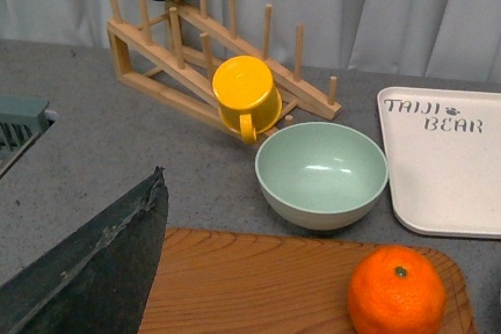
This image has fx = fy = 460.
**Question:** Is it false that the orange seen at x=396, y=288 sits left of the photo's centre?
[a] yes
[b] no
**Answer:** a

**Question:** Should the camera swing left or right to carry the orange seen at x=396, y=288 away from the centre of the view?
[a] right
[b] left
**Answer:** b

